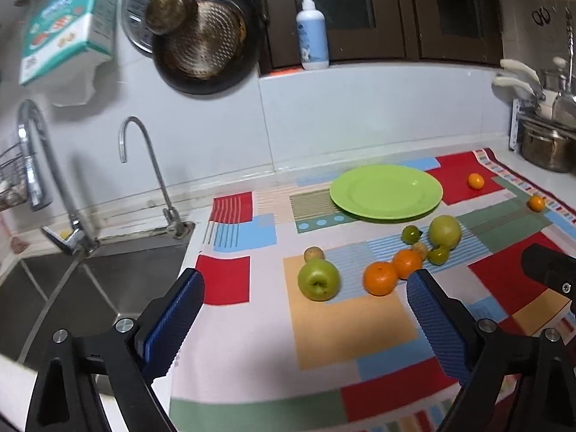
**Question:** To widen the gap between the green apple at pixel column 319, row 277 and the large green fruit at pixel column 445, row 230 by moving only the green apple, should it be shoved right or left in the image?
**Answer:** left

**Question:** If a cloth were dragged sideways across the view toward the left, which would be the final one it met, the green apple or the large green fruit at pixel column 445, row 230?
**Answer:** the green apple

